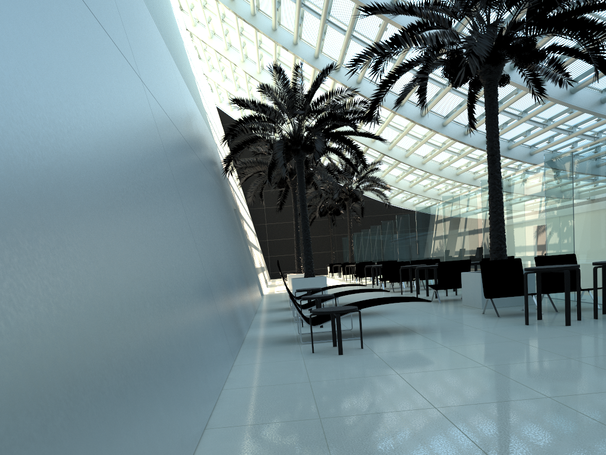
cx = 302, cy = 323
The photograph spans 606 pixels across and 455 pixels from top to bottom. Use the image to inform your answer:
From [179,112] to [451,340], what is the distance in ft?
19.5

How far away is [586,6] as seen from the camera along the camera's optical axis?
8.31 meters

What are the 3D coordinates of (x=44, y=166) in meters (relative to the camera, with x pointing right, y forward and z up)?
(-1.09, 2.18, 0.66)

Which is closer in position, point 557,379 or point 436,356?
point 557,379

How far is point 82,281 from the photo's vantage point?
2.21m

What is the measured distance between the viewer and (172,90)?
8.79 m

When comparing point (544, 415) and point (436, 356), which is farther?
point (436, 356)

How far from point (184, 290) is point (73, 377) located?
259 cm

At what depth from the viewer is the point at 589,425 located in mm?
3066

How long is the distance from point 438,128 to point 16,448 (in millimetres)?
21986

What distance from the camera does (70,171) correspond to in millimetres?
2487

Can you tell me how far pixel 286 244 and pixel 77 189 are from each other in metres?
37.5

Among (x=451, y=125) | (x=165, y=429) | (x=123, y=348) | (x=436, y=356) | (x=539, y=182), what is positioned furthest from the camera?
(x=451, y=125)

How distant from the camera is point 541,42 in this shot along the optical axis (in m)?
13.1

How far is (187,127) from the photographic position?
9419mm

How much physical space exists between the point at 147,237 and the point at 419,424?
226cm

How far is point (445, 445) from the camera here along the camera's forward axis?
2.92 m

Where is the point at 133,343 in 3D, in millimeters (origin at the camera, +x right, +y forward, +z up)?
(-860, 2618, -103)

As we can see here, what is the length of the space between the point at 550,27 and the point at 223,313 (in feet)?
23.6

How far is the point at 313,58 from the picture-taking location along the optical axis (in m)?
20.3

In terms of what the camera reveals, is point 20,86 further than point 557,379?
No

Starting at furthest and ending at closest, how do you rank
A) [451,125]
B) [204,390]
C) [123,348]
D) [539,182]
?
[451,125] > [539,182] > [204,390] > [123,348]

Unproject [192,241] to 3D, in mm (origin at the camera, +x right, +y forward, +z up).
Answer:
(-1219, 5668, 902)
